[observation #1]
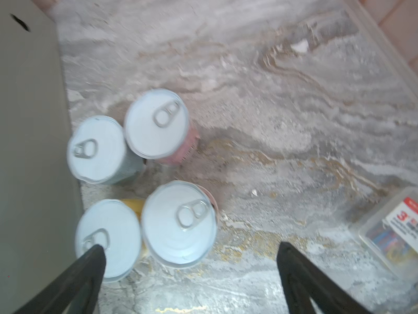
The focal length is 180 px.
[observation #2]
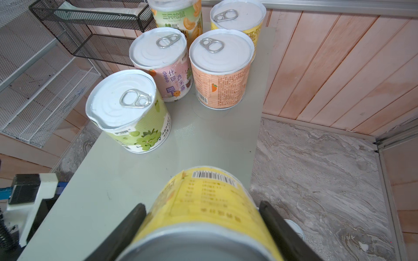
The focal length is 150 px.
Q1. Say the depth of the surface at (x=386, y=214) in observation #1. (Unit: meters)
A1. It's about 0.189 metres away.

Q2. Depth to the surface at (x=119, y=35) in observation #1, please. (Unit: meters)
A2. Roughly 0.288 metres.

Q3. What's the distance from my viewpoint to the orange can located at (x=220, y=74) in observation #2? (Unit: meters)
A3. Maybe 0.155 metres.

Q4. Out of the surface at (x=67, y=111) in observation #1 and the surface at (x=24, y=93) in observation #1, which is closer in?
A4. The surface at (x=24, y=93) in observation #1, by the look of it.

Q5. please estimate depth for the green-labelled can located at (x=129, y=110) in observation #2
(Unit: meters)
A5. Roughly 0.147 metres.

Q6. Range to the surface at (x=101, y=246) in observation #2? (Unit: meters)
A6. It's about 0.062 metres away.

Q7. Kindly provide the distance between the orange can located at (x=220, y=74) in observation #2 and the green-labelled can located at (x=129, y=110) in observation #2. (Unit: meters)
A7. I'd say 0.100 metres.

